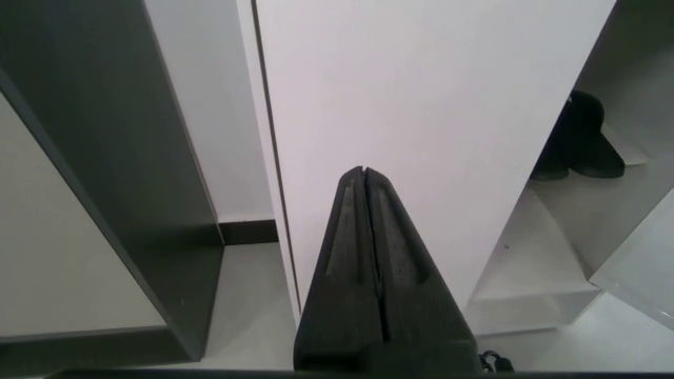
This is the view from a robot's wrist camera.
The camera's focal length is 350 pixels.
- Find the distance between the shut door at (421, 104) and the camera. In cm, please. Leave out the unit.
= 28.6
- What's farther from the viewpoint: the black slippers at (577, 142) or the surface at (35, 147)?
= black slippers at (577, 142)
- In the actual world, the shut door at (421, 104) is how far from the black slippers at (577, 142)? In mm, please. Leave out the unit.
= 303
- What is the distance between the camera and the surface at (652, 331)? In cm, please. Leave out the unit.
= 64.2
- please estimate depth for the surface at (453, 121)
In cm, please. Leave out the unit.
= 29.8
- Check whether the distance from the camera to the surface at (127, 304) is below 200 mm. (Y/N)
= N.
